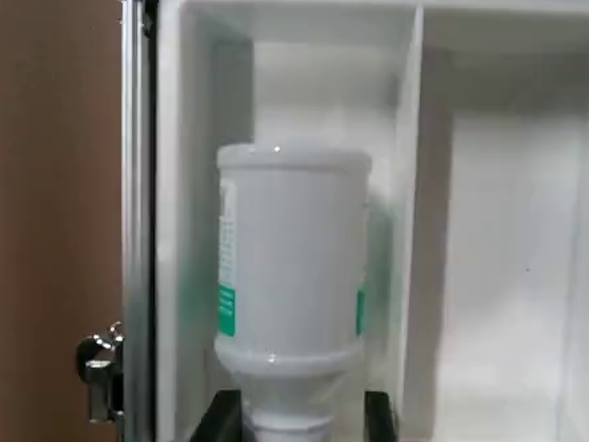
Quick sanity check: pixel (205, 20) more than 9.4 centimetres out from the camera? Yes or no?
Yes.
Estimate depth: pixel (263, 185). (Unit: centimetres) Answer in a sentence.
The distance between the lens and pixel (263, 185) is 13.4 centimetres.
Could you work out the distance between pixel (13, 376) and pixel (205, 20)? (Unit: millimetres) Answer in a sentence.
In the real scene, pixel (13, 376) and pixel (205, 20) are separated by 218 millimetres, point to point.
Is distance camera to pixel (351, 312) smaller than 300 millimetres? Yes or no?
Yes.
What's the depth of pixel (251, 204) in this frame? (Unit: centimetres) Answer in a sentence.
Measured from the camera, pixel (251, 204) is 13.5 centimetres away.
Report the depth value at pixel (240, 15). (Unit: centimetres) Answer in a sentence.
Pixel (240, 15) has a depth from the camera of 15.3 centimetres.
